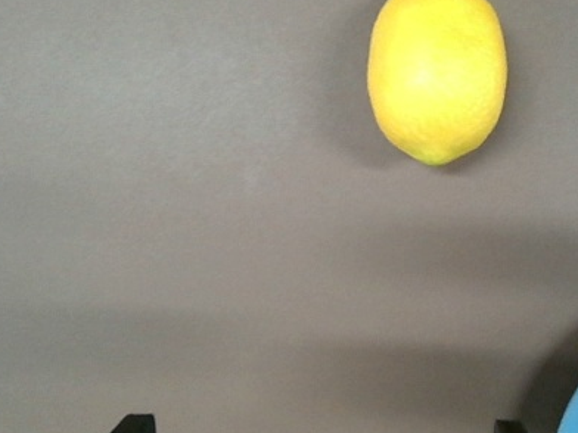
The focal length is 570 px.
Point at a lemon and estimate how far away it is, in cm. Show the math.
Pixel: (437, 64)
Opposite edges: (367, 67), (506, 67)
Size in pixels = 506 − 367 = 139 px
Actual size ≈ 5.9 cm
Distance = focal length × actual size / size in pixels = 570 × 5.9 / 139 = 24.2 cm
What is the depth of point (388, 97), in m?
0.241
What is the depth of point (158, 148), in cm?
30.1
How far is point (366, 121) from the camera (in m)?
0.299
